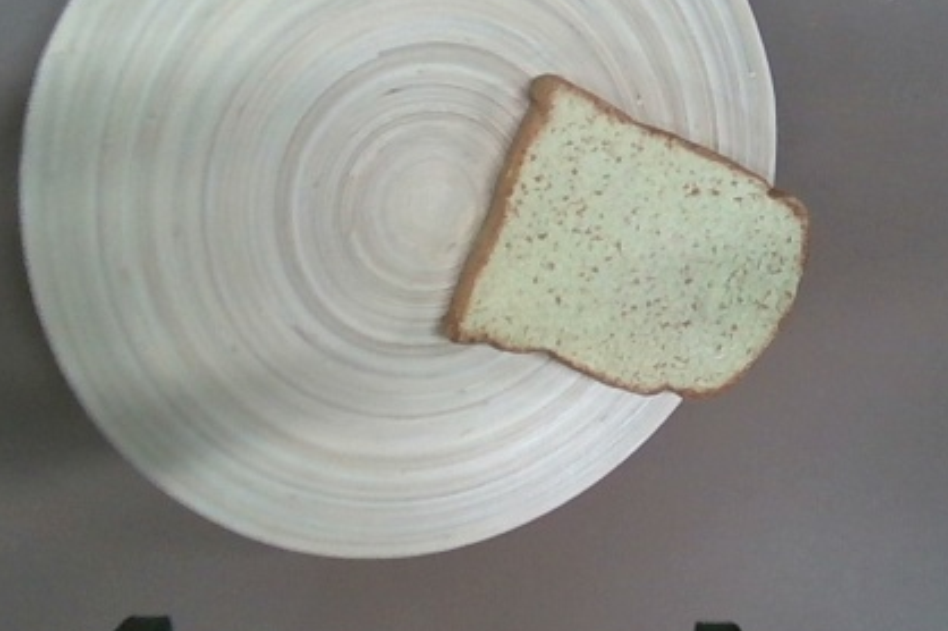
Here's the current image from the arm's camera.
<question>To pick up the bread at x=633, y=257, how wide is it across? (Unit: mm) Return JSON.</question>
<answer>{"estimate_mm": 139}</answer>
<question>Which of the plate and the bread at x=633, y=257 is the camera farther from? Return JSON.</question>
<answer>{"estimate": "bread"}</answer>
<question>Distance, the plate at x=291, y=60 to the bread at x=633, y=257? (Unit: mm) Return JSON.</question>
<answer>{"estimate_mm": 158}</answer>
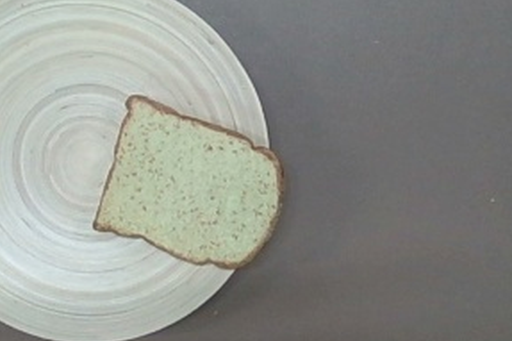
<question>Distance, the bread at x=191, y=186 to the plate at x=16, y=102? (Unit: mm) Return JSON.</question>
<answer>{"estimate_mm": 163}</answer>
